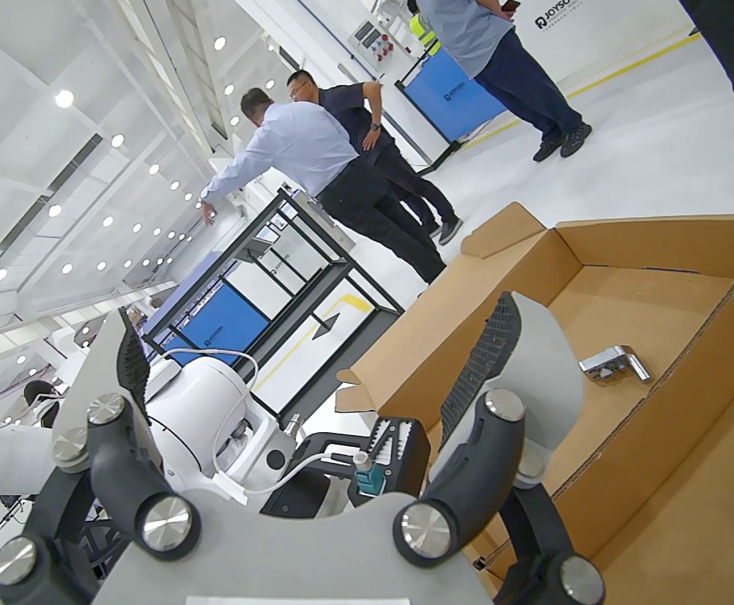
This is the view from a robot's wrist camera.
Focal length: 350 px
The silver fitting at x=614, y=363 — depth, in millimeters? Reply in plain English. The distance from the camera to the silver fitting at x=614, y=363 is 333 millimetres.
How far is point x=663, y=386 located from the silver fitting at x=614, y=363, in millimeters? Reply in plain English. The 3D distance between point x=663, y=386 and the silver fitting at x=614, y=363 comes to 91 millimetres.
Let me know the depth of point x=669, y=247. (Unit: millimeters) Reply in plain English. Point x=669, y=247 appears at a camera distance of 354 millimetres.
From the camera, how far is point x=431, y=343, in millimeters? Reply in plain English. Seen from the camera, point x=431, y=343 lies at a depth of 483 millimetres.
